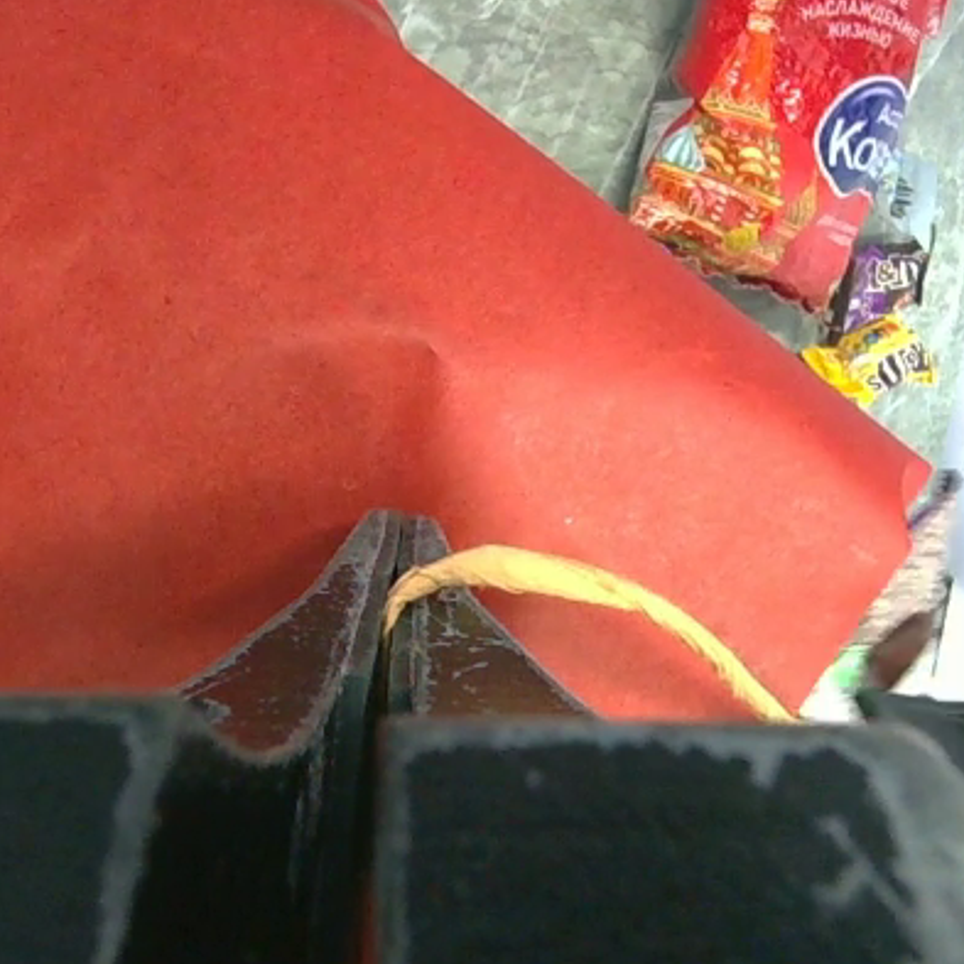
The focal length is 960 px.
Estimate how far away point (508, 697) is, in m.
0.080
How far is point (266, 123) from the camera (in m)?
0.182
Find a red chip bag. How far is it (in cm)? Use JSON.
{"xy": [825, 1], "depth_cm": 45.2}
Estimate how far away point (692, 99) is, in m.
0.478
